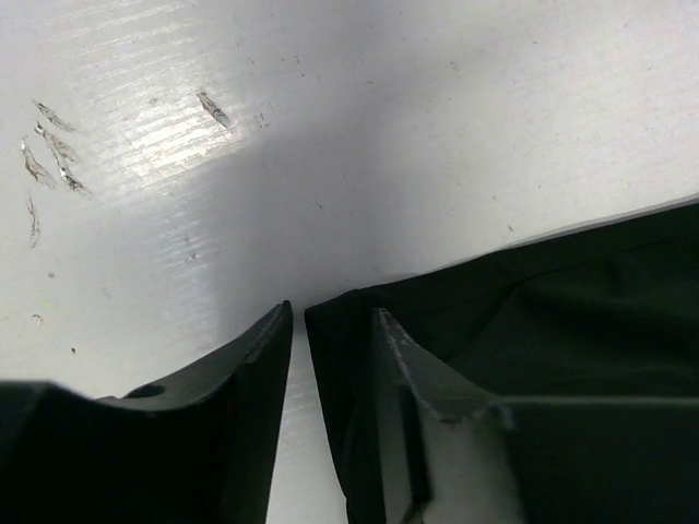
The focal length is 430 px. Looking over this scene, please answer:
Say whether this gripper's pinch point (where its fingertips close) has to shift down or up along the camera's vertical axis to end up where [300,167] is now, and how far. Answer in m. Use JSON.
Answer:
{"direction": "up", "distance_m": 0.048}

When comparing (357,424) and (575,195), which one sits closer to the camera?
(575,195)

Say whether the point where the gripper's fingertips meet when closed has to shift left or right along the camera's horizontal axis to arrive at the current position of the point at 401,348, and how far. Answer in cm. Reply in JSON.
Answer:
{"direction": "right", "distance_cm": 1.9}

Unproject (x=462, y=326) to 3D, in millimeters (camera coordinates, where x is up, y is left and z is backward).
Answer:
(-24, -44, -164)

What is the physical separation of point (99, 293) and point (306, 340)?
0.07 metres

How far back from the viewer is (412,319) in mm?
159

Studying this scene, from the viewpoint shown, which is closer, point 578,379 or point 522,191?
point 522,191

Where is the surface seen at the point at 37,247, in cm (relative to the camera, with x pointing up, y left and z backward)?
(0.5, 9.7, -13.2)

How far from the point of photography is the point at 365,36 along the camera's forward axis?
0.12 m

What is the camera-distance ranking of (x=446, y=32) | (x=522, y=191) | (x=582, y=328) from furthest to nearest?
(x=582, y=328) > (x=522, y=191) > (x=446, y=32)

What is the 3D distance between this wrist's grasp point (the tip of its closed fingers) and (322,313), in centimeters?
0.4

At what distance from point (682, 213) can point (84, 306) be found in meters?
0.21

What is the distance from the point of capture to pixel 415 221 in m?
0.15

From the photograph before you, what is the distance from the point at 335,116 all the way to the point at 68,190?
8.4 centimetres

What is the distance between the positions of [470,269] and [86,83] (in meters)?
0.13

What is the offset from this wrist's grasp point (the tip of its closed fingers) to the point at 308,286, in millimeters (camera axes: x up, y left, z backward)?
(10, 8, -1)

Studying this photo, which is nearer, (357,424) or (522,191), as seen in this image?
(522,191)

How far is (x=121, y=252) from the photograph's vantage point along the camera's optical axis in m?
0.14

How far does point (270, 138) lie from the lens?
131 mm

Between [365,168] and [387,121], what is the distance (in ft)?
0.05

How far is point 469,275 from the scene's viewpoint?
157 mm

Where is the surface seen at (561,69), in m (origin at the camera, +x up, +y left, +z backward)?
(0.063, -0.069, -0.136)

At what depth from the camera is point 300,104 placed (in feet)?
0.42

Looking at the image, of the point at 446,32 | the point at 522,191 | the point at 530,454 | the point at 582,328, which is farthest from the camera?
the point at 582,328

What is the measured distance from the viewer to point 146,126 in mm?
124

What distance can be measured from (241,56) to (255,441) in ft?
0.34

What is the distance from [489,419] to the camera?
0.04 meters
